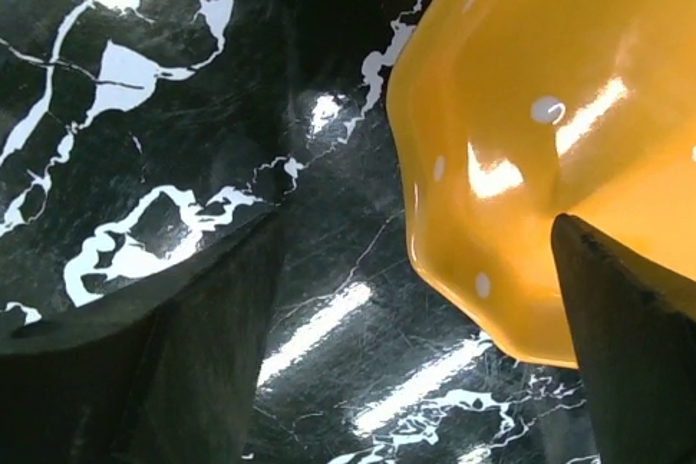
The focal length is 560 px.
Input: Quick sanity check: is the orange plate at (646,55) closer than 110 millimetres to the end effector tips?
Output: Yes.
